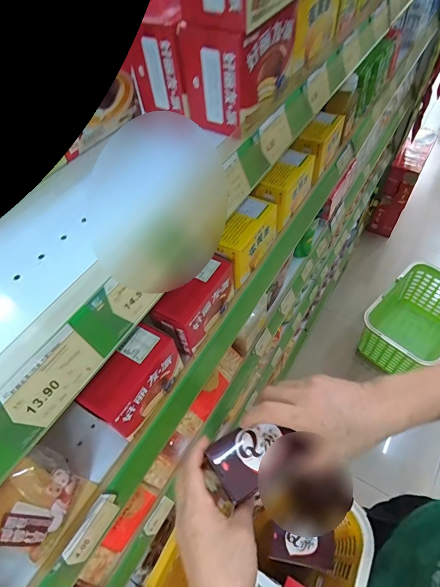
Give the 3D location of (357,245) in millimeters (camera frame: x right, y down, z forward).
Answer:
(698, -243, 1763)

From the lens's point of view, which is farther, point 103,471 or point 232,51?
point 103,471

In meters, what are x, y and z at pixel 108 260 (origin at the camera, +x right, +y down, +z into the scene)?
(-0.081, -0.024, 0.256)

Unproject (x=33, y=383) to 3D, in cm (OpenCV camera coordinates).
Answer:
(-11.1, 5.4, 20.9)

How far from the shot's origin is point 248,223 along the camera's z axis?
1.582 ft

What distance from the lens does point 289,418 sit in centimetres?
33.0

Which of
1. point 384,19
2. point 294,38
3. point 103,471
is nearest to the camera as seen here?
point 294,38

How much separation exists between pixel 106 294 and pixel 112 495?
0.892 ft

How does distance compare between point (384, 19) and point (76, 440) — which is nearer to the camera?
point (76, 440)

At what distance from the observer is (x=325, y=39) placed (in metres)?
0.411

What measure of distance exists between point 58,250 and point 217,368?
1.466 feet

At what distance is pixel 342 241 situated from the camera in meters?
1.263

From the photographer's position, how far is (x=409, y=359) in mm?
1273

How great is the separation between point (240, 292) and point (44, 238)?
304 mm

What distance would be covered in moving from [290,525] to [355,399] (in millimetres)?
380

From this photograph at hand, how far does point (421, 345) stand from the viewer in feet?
5.354

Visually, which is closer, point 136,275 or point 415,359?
point 136,275

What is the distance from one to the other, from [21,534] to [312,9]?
0.573m

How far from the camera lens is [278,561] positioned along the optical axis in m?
0.568

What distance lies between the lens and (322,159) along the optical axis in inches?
24.71

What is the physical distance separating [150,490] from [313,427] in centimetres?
36.4

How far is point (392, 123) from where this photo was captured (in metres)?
1.335

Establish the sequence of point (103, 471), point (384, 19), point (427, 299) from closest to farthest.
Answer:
point (103, 471) → point (384, 19) → point (427, 299)
